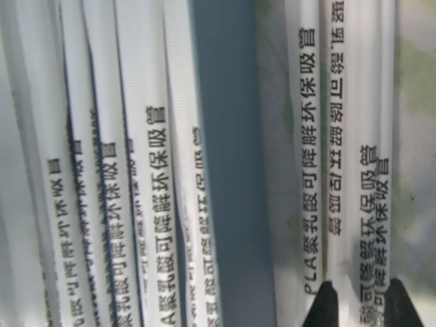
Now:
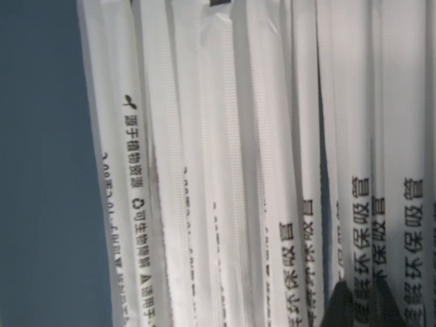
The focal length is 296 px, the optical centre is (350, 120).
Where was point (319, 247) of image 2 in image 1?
[92, 183]
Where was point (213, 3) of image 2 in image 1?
out of view
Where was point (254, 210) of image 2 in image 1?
[39, 150]
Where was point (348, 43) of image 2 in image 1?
[100, 0]
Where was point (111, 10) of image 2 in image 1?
out of view
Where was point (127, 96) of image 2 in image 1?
out of view
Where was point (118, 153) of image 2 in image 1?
out of view
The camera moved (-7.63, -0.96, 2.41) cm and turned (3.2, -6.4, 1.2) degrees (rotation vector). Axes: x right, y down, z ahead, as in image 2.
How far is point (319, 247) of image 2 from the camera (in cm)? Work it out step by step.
In image 1: (92, 183)
Lens distortion: small, but non-square pixels can throw off triangulation
Depth ~ 10.2 cm
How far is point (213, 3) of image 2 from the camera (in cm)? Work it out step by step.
In image 1: out of view, so can't triangulate
Depth ~ 10.2 cm
